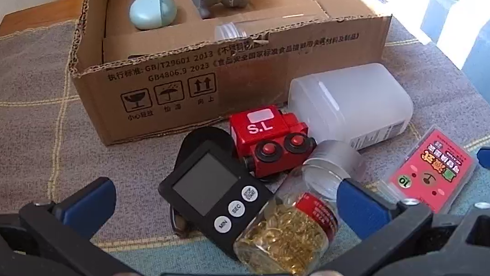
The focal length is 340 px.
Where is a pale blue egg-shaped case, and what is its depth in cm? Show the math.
Position in the image: (153, 12)
Edge pixels: (129, 15), (176, 7)
Span in the image = √((176 - 129)² + (15 - 7)²) = 48 px
True span ≈ 5.1 cm
Depth = focal length · true span / span in the image = 340 · 5.1 / 48 = 36.1 cm
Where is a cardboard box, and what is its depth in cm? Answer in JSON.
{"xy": [231, 85], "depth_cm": 25.4}
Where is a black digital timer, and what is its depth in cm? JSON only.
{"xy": [215, 195], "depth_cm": 21.2}
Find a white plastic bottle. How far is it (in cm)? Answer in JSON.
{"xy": [352, 104], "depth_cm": 23.4}
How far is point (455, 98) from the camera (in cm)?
29.4
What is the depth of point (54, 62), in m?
0.34
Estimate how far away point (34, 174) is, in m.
0.24
